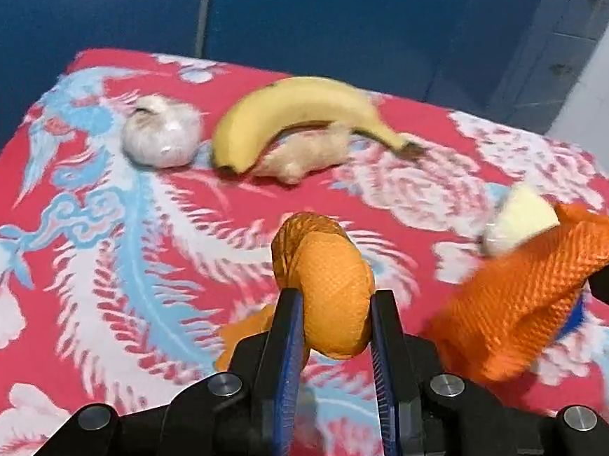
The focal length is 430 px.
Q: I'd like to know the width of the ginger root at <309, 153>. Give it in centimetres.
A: Maybe 3.1 cm.
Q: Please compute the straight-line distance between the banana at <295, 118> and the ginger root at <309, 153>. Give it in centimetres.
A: 4.0 cm or so.
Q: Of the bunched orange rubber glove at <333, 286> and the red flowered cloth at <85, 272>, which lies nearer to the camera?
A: The bunched orange rubber glove is nearer the lens.
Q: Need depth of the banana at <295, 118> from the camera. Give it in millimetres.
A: 318 mm, roughly.
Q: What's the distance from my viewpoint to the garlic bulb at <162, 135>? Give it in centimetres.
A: Roughly 25.2 cm from the viewpoint.
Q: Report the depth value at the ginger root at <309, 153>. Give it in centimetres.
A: 29.2 cm.
